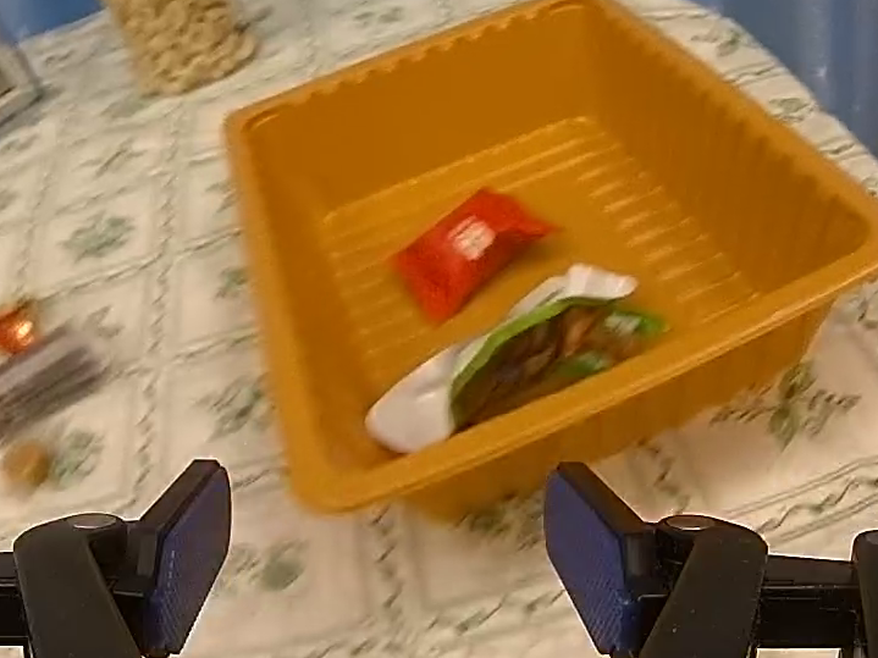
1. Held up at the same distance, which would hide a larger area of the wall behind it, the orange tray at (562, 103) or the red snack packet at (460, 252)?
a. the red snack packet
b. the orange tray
b
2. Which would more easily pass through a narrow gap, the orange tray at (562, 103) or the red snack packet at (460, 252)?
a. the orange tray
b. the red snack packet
b
